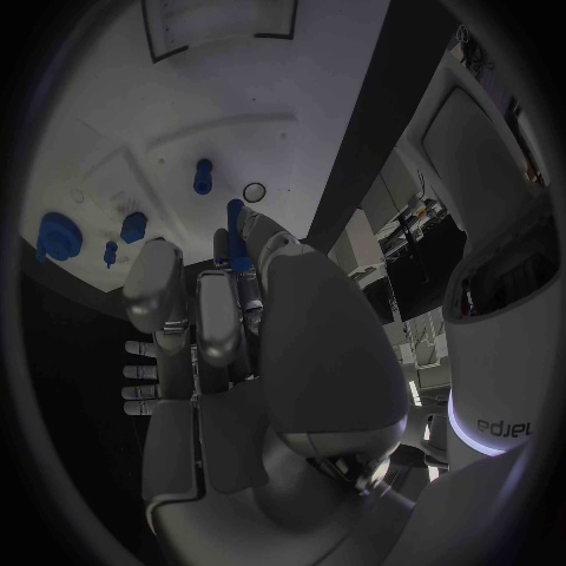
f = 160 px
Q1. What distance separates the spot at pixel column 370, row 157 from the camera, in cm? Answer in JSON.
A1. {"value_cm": 13.8}

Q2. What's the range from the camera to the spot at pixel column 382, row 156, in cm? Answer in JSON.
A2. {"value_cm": 13.9}

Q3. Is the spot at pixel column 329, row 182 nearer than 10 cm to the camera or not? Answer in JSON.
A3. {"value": false}

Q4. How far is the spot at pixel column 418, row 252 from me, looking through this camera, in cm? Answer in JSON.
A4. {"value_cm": 70.4}

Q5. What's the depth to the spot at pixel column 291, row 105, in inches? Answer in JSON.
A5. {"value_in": 3.3}

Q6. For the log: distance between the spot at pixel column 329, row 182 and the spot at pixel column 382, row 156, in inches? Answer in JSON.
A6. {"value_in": 2.8}

